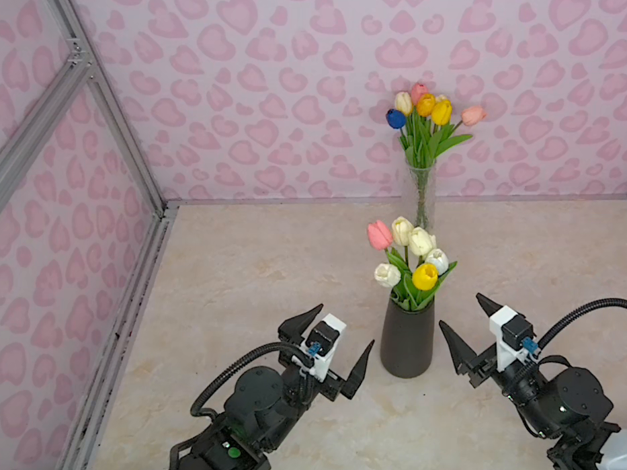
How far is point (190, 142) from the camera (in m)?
1.130
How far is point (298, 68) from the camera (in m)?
0.999
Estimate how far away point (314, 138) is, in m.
1.119
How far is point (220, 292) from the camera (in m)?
1.061
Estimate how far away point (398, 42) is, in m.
0.964
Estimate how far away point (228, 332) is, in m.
1.007
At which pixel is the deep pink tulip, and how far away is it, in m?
(380, 235), 0.761 m
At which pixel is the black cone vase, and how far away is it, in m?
(406, 345), 0.925 m
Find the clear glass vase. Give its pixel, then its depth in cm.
(421, 173), 103.8 cm
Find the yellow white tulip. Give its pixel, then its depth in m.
(403, 101), 0.964 m
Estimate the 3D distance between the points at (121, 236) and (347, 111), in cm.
57.1
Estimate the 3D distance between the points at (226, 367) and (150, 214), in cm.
84.6
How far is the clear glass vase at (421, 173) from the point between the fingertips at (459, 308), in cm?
37.9
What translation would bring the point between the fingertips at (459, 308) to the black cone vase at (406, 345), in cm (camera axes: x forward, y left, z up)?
17.8, 6.6, -9.1
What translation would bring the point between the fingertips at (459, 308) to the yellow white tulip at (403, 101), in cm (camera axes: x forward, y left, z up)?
21.7, 7.0, 36.9
